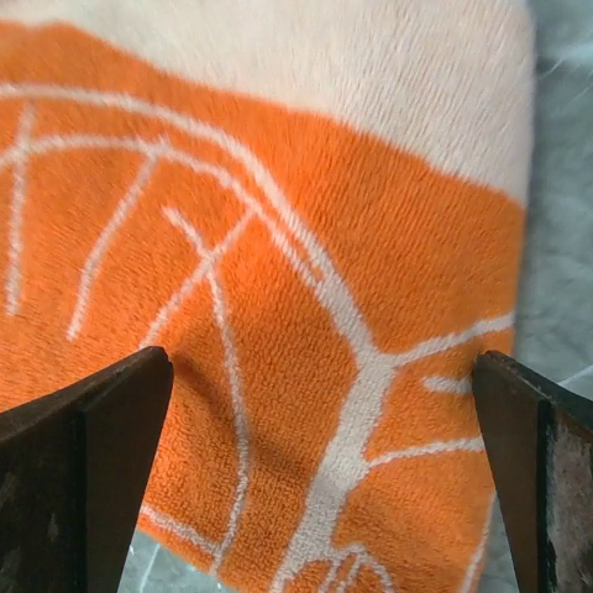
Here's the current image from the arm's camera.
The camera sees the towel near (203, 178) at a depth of 15.8 cm.
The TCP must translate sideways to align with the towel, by 3.5 cm to the left.
